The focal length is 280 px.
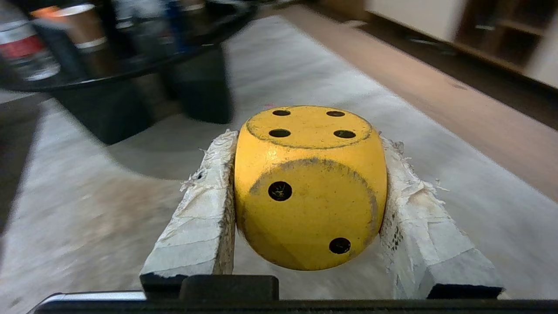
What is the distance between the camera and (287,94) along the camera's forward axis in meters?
1.313

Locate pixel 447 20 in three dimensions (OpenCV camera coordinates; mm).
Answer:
(772, -638, 1268)

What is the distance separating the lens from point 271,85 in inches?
54.50

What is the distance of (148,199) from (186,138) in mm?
312

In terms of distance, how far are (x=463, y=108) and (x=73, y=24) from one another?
1.374 m

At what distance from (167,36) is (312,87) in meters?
0.713

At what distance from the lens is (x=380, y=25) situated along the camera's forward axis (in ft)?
5.736

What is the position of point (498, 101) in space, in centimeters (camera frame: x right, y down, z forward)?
(89.9, -23.8, 113.3)

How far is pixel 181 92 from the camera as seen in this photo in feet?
3.730

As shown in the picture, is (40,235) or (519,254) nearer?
(519,254)

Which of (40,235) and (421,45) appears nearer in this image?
(40,235)

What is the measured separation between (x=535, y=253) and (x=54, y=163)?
1.633 meters

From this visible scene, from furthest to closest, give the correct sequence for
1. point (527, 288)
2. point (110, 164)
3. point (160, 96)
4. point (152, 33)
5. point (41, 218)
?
point (160, 96), point (110, 164), point (41, 218), point (152, 33), point (527, 288)

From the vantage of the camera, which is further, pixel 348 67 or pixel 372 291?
pixel 348 67

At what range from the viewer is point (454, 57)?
139.2 cm

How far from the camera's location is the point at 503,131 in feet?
3.318

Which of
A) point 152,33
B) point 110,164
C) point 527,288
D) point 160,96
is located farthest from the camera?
point 160,96

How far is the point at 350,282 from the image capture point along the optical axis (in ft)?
2.268

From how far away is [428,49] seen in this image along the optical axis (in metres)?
1.475

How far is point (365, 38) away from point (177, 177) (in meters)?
1.346

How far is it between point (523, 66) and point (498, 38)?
14.9 centimetres

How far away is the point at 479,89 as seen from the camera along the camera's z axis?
47.10 inches

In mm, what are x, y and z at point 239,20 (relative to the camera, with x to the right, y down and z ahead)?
(-120, -424, 850)
